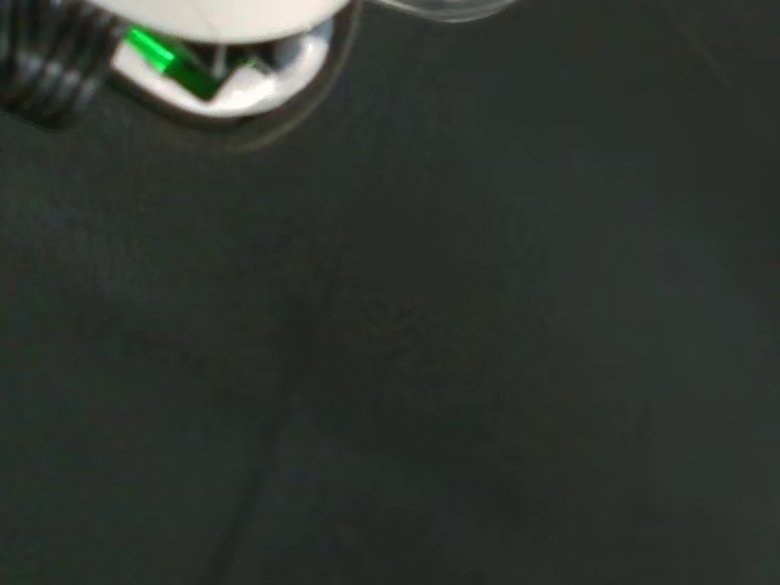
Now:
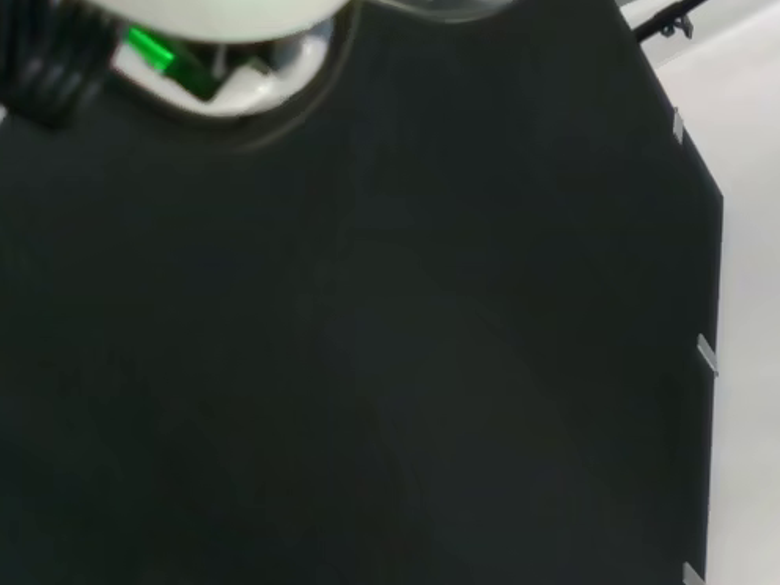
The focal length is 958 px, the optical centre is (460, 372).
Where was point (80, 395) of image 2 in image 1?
[201, 258]
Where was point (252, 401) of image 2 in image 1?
[376, 259]
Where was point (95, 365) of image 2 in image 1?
[211, 226]
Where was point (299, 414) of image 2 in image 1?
[425, 271]
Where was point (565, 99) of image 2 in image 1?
out of view
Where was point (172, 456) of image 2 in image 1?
[300, 319]
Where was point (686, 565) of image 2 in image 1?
out of view
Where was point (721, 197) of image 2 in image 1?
out of view
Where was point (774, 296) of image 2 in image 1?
out of view
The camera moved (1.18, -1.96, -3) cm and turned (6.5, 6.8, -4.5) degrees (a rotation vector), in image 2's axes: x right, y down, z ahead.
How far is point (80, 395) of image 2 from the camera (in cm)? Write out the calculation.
In image 1: (201, 258)
Lens distortion: small
Without the rotation = (201, 258) rotated by (-6.5, -6.8, 4.5) degrees = (83, 340)
Shift in y = 340 - 395 = -55 px
Pixels from centre = 340 - 372 = -32 px
Depth = (focal length * move down - pixels from centre * move ahead) / shift = (958 * (-1.96) - (-32) * (-3)) / (-55) = (-1877.68 - 96) / (-55) = -1973.68 / (-55) = 35.9 cm
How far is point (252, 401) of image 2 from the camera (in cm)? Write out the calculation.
In image 1: (376, 259)
Lens distortion: small
Without the rotation = (376, 259) rotated by (-6.5, -6.8, 4.5) degrees = (266, 356)
Shift in y = 356 - 401 = -45 px
Pixels from centre = 356 - 372 = -16 px
Depth = (focal length * move down - pixels from centre * move ahead) / shift = (958 * (-1.96) - (-16) * (-3)) / (-45) = (-1877.68 - 48) / (-45) = -1925.68 / (-45) = 42.8 cm
